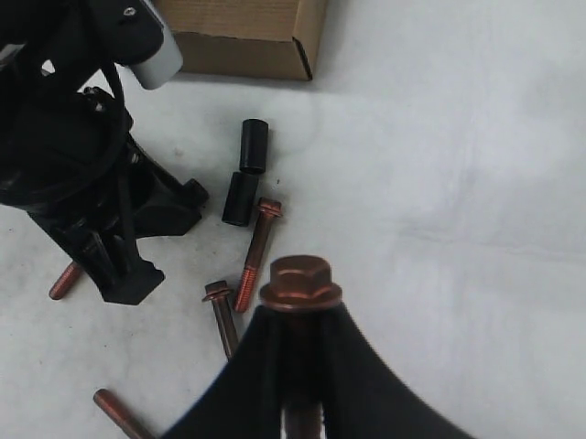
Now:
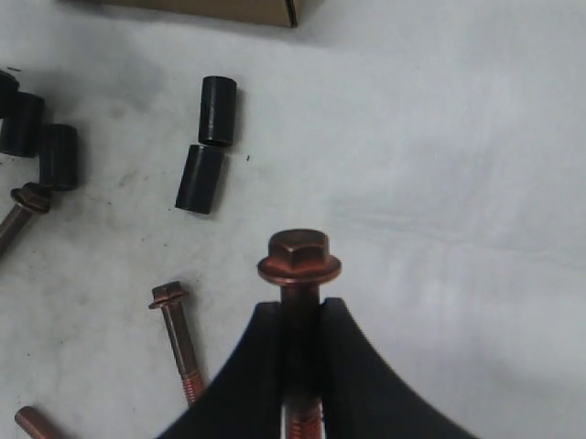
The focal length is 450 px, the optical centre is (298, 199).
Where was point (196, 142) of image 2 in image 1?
[237, 169]
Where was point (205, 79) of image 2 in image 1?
[244, 122]
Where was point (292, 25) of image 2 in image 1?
[309, 78]
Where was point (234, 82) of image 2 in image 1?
[266, 123]
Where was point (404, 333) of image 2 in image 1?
[410, 318]
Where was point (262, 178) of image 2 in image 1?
[289, 197]
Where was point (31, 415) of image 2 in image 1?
[106, 396]
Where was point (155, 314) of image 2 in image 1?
[206, 306]
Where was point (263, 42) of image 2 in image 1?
[288, 93]
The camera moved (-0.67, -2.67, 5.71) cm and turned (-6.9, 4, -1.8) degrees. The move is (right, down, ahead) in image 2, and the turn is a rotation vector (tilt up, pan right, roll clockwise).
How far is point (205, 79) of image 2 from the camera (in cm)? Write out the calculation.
Match in image 1: (244, 122)
Lens distortion: small
Corrected for the turn = (244, 122) rotated by (6.9, -4, 1.8) degrees = (213, 61)
Disparity in y = 61 − 79 = -18 px
Pixels from centre = 61 − 199 = -138 px
Depth = (focal length × move down − pixels from centre × move ahead) ÷ disparity = (450 × (-2.67) − (-138) × 5.71) ÷ (-18) = (-1201.5 − (-787.98)) ÷ (-18) = -413.52 ÷ (-18) = 23.0 cm
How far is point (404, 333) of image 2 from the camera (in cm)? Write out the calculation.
Match in image 1: (410, 318)
Lens distortion: small
Corrected for the turn = (410, 318) rotated by (6.9, -4, 1.8) degrees = (372, 263)
Disparity in y = 263 − 333 = -70 px
Pixels from centre = 263 − 199 = 64 px
Depth = (focal length × move down − pixels from centre × move ahead) ÷ disparity = (450 × (-2.67) − 64 × 5.71) ÷ (-70) = (-1201.5 − 365.44) ÷ (-70) = -1566.94 ÷ (-70) = 22.4 cm
